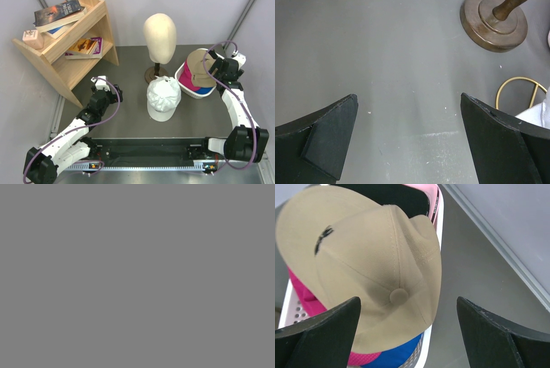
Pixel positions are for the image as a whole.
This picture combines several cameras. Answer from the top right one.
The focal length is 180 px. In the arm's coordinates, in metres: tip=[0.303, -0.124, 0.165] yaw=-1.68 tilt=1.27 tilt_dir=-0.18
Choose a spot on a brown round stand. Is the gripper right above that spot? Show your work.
Brown round stand: pixel (494, 20)
Spot straight below the gripper: (388, 121)
Offset right in the image ≈ 0.208 m
Offset up in the image ≈ 0.206 m
Image right, in the arm's axes = (cos(yaw), sin(yaw)) = (cos(-1.68), sin(-1.68)) = (-0.109, -0.994)
Image up, in the arm's axes = (-sin(yaw), cos(yaw)) = (0.994, -0.109)
Move = offset right · image right + offset up · image up = 0.208 · (-0.109, -0.994) + 0.206 · (0.994, -0.109) = (0.182, -0.229) m
Goal = tip + move = (0.303, -0.124) + (0.182, -0.229) = (0.485, -0.353) m
Length of the move = √(0.182² + (-0.229)²) = 0.293 m
Lined up (within 0.02 m)? 0.293 ≥ 0.02, so no
